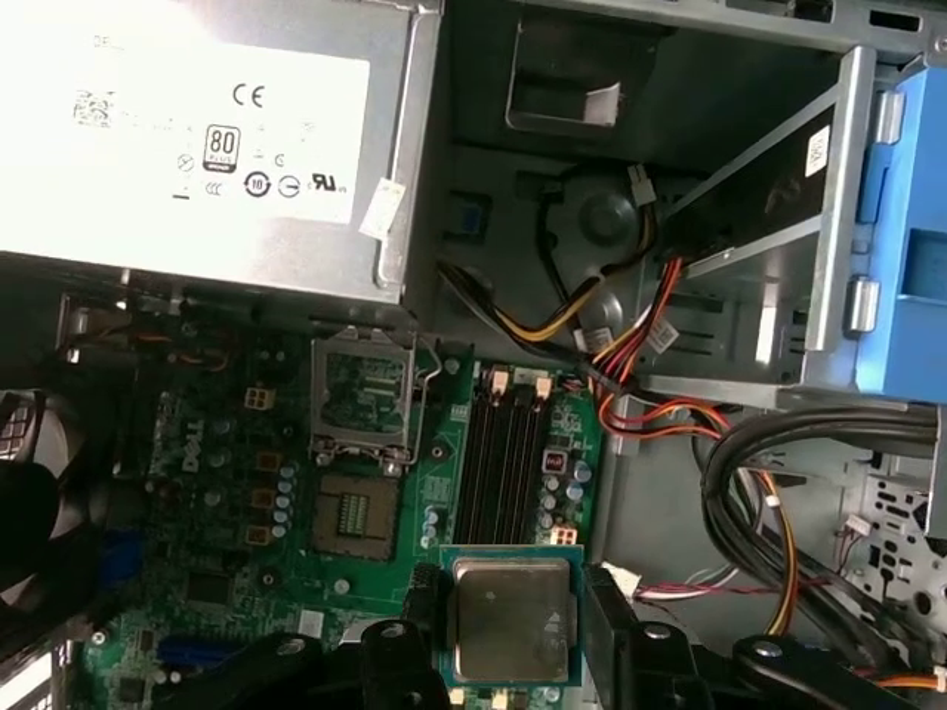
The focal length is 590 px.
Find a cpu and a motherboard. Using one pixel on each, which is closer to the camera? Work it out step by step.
Cpu: at (511, 620), depth ≈ 15.1 cm
Motherboard: at (221, 488), depth ≈ 28.8 cm
Comparison: 15.1 < 28.8
Answer: cpu
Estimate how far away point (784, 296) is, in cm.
26.6
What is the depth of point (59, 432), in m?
0.224
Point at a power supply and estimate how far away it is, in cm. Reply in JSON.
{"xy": [209, 133], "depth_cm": 15.0}
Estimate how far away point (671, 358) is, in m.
0.299
